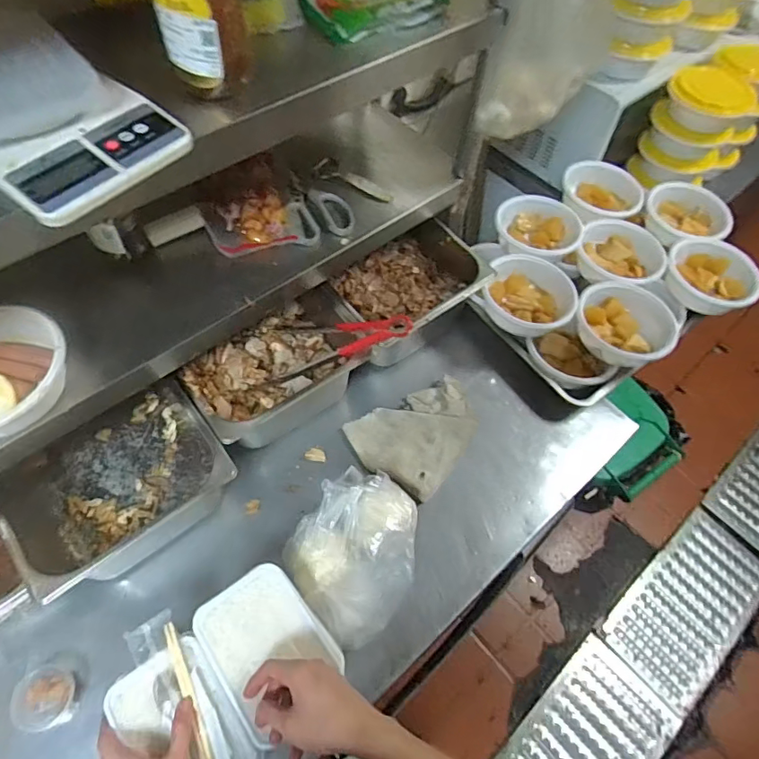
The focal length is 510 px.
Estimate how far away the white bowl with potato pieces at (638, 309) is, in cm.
92.3
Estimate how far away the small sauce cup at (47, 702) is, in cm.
63.9
